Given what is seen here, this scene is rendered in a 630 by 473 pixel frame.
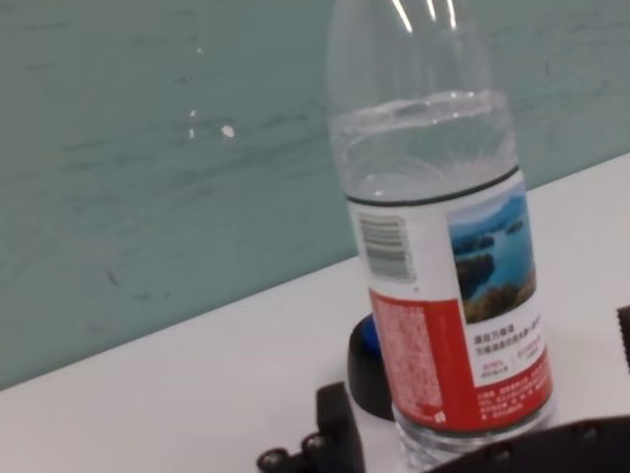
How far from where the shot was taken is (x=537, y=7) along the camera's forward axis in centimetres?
62.1

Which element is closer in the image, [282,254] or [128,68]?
[128,68]

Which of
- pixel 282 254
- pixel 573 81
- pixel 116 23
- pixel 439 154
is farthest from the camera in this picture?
pixel 573 81

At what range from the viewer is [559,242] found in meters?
0.523

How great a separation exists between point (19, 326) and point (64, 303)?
1.23 inches

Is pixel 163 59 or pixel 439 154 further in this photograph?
pixel 163 59

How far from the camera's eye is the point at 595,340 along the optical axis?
38.5 centimetres

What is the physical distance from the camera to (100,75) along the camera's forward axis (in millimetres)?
479

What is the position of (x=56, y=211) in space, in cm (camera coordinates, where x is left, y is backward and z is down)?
(17.1, -48.5, -1.7)

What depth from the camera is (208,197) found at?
0.528 m

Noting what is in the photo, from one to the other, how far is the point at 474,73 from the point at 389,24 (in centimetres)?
3.3

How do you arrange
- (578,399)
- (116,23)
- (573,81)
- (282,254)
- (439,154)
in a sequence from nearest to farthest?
(439,154) → (578,399) → (116,23) → (282,254) → (573,81)

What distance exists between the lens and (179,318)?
538mm

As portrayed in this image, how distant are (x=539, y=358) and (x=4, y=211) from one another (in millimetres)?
352

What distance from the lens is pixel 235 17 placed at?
50.9 cm

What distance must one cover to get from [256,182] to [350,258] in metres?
0.103

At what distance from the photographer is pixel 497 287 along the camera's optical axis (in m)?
0.250

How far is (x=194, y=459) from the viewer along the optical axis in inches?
14.15

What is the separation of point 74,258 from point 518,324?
1.099ft

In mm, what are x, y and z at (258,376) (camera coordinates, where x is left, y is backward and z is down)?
(33, -427, 82)

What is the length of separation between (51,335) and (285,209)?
18.9 centimetres

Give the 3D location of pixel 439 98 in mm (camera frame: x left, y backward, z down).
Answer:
(-41, -238, -45)

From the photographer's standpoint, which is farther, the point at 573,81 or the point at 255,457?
the point at 573,81
